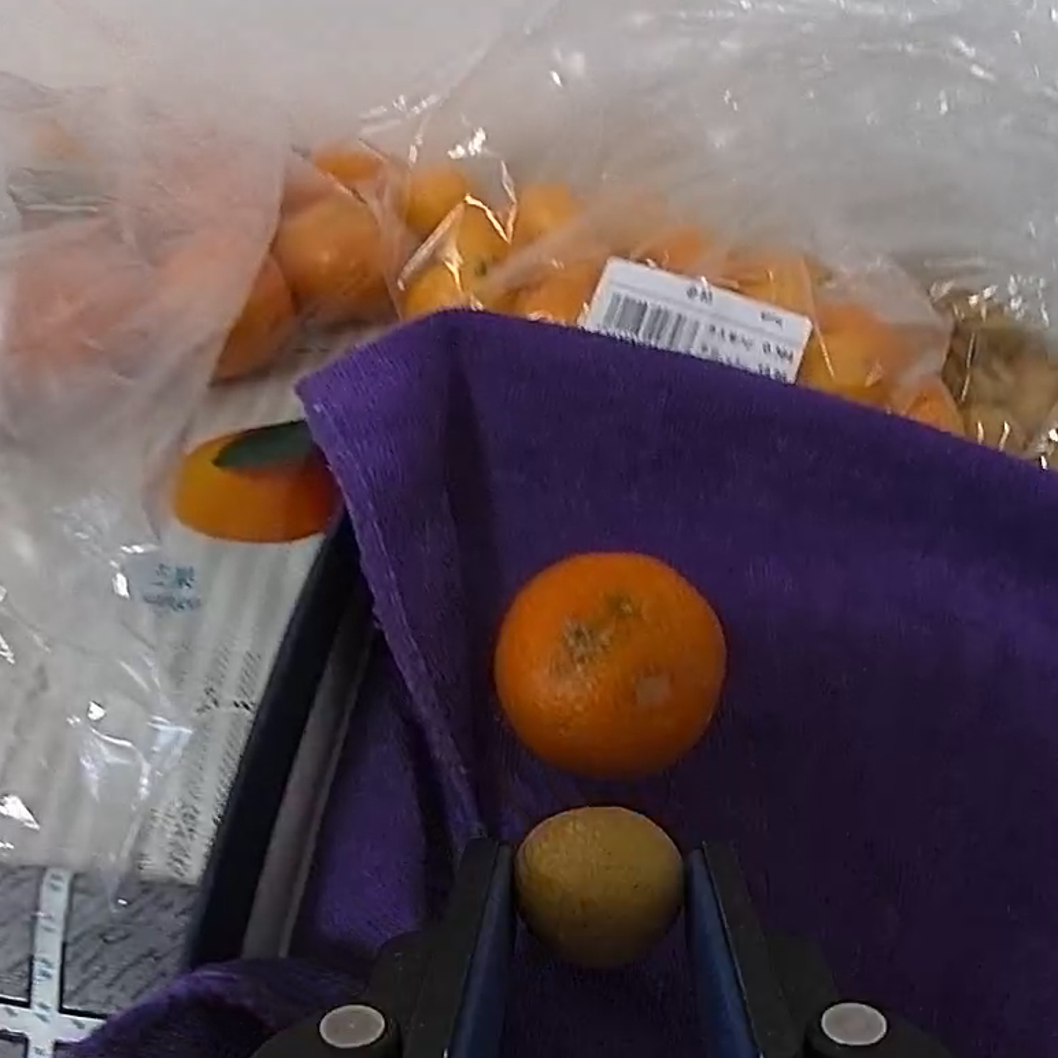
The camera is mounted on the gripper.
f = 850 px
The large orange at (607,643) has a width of 4.0 cm.
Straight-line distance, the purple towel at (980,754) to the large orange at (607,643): 9.6 cm.
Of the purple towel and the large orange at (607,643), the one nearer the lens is the large orange.
